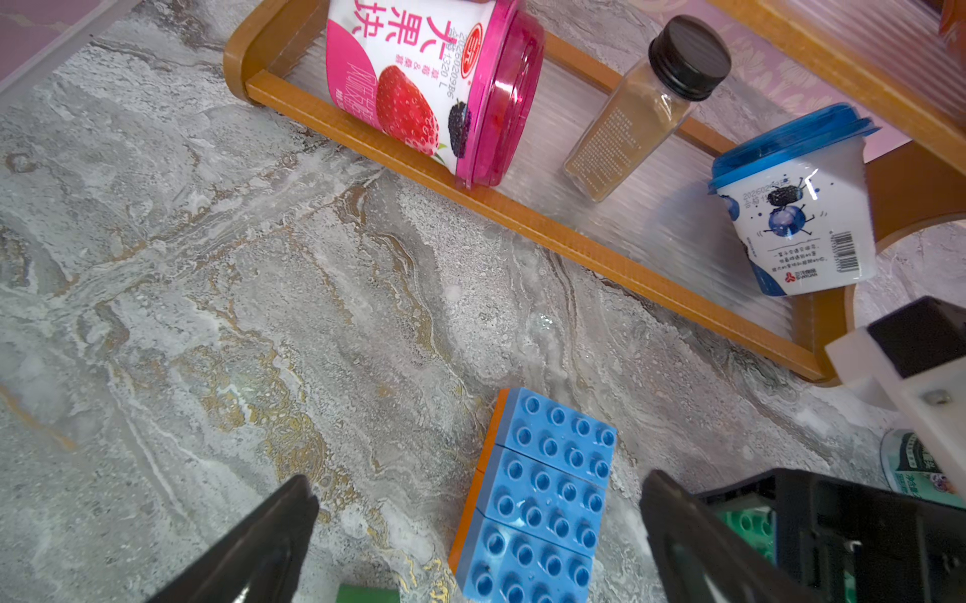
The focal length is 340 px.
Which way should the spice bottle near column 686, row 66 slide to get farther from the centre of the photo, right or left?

right

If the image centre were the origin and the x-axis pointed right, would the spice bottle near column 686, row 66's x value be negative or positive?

positive

